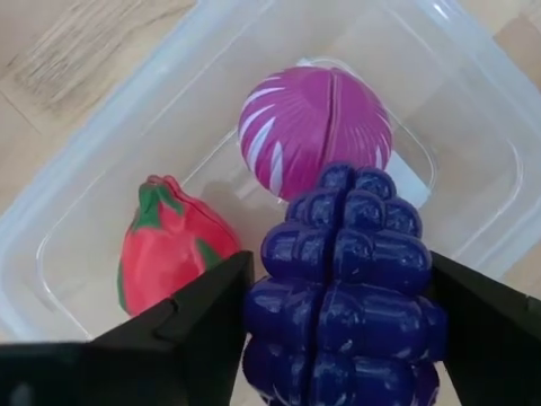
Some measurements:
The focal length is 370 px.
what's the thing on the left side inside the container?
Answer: Red toy fruit with green leaves
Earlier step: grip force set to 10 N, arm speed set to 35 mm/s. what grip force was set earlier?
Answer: The grip force was set to 10 N.
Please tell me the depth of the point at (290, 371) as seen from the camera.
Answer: 7.1 cm
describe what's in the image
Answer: A black gripper holds a dark purple toy bunch of grapes above a clear plastic container with a red toy fruit and a round magenta toy in it.
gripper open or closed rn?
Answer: Closed on an object
